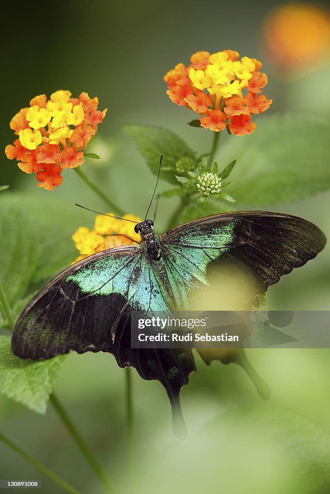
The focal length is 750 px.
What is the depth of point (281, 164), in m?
0.26
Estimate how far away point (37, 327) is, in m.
0.20
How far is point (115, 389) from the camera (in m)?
0.29
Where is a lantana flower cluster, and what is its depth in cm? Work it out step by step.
Position in the image: (220, 90)
Edges: (167, 73), (268, 106)
Apparent size = √((268 - 167)² + (106 - 73)²) = 106 px
True size ≈ 3.0 cm
Depth = focal length × true size / apparent size = 750 × 3.0 / 106 = 21.2 cm
